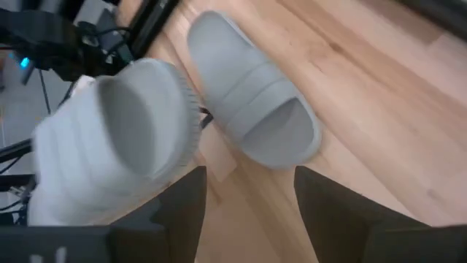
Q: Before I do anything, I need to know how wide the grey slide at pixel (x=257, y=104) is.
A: around 3.8 in
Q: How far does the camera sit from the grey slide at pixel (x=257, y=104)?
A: around 10.2 in
